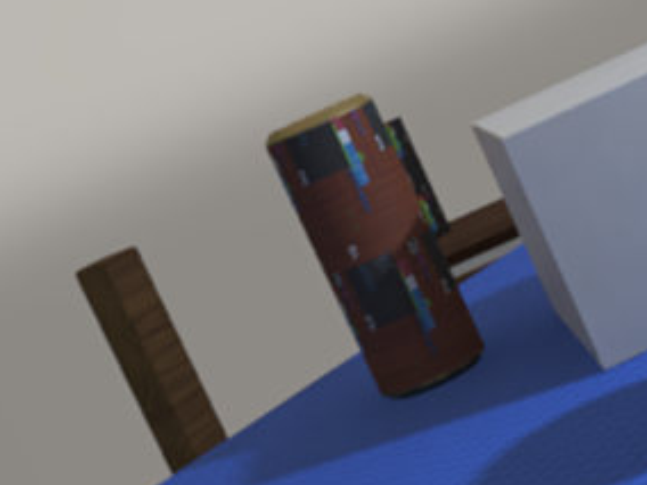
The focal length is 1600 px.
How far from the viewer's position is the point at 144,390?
2535mm

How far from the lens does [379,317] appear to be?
716 mm

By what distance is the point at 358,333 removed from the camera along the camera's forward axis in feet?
2.389

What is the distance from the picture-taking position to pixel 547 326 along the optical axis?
29.04 inches

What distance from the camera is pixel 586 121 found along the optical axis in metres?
0.600

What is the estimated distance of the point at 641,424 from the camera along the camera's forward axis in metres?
0.525
